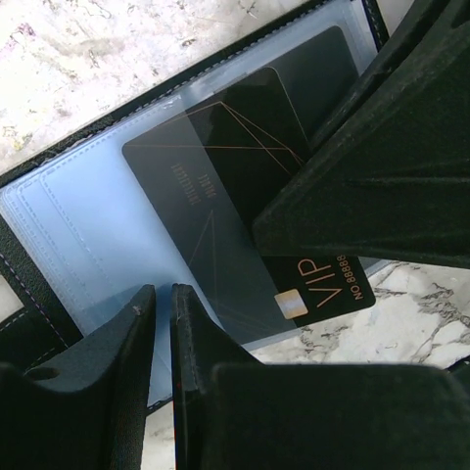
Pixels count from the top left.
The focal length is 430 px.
If a gripper meant to grasp the leftmost of the thin credit card located at (215, 161) or the black wallet located at (37, 332) in the image slipped onto the other one, which did it end up grasping?
the thin credit card
The black wallet located at (37, 332) sits toward which compass direction, east or west, if this photo was taken with the camera level and looking south?
east
